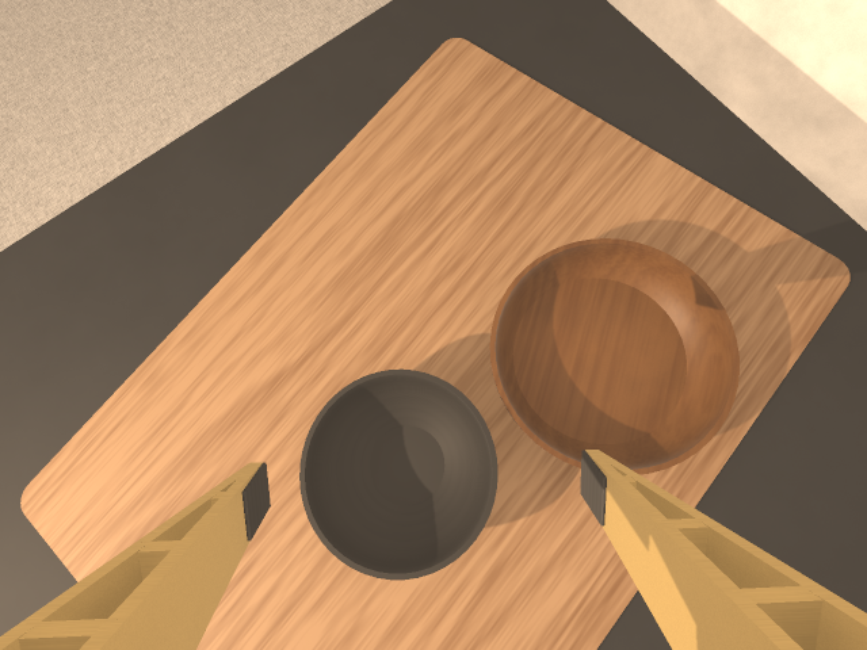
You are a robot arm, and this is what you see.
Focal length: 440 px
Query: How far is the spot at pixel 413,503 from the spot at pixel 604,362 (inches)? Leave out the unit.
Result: 6.0
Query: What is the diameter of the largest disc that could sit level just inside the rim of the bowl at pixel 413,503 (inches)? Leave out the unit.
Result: 4.2
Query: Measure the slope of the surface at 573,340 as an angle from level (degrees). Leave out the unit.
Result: 0
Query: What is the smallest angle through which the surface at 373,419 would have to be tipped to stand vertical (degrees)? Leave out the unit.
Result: 51
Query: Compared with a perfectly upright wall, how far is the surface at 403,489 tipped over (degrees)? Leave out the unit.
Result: 90
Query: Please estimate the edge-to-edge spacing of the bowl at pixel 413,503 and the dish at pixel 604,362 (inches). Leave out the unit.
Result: 0.6
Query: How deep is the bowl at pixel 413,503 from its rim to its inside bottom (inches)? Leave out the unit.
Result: 1.5
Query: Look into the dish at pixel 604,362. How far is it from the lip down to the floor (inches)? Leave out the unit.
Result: 1.1
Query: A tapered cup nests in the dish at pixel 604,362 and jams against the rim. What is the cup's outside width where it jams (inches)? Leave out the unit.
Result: 5.4
